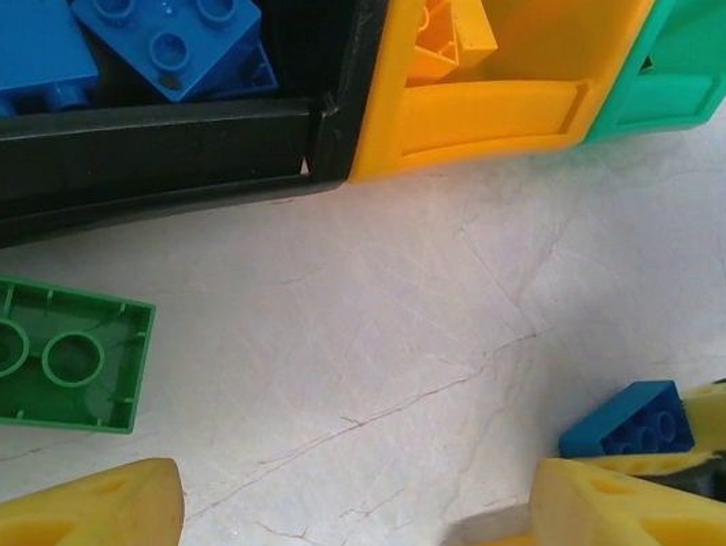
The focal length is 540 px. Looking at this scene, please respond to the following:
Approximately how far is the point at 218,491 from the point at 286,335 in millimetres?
51

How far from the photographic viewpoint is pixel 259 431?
16.4 centimetres

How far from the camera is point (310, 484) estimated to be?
16.9cm

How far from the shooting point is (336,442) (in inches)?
6.98

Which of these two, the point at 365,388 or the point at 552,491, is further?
the point at 365,388

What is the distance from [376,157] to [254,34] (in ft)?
0.155

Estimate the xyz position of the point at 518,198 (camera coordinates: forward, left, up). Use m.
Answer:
(0.250, -0.071, 0.034)

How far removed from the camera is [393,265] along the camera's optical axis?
0.204 m

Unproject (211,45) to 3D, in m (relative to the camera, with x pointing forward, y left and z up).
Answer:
(0.130, 0.037, 0.055)

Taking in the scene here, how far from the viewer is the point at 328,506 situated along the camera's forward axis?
171 mm

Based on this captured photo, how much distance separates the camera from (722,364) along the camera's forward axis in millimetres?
319

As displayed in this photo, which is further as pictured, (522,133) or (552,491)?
(522,133)

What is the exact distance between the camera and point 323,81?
5.64 inches

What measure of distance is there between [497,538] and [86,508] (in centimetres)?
17.7

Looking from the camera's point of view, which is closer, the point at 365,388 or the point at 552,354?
the point at 365,388

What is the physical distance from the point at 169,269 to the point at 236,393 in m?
0.042

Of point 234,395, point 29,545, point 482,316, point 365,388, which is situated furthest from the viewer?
point 482,316

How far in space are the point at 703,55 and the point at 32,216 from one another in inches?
12.55

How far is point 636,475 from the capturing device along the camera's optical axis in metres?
0.180

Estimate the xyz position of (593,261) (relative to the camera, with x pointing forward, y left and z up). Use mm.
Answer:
(271, -115, 6)

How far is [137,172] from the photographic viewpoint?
124mm

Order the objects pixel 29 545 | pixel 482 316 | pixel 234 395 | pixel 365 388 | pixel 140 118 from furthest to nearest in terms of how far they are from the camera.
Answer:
pixel 482 316, pixel 365 388, pixel 234 395, pixel 140 118, pixel 29 545

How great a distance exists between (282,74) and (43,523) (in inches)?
5.11
